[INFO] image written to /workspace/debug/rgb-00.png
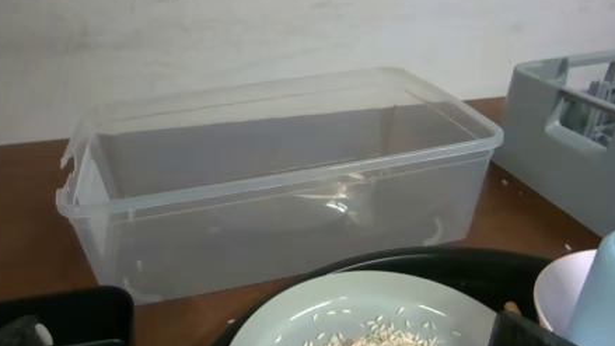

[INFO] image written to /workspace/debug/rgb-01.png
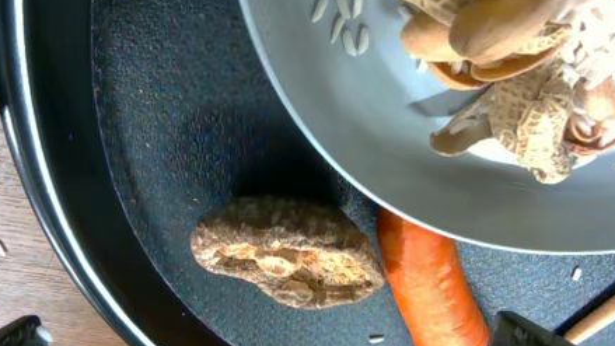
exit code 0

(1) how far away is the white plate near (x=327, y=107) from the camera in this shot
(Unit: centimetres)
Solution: Maybe 11.1 centimetres.
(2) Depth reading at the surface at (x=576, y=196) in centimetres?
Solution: Approximately 13.6 centimetres.
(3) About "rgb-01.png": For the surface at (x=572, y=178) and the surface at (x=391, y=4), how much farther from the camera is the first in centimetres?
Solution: 3.2 centimetres.
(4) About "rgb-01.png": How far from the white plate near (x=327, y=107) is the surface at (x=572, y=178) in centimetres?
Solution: I get 8.0 centimetres.
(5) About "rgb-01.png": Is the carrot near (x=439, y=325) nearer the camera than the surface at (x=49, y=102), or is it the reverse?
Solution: Pretty sure it's the surface at (x=49, y=102).
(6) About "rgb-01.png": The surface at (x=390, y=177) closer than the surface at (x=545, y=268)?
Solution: Yes.
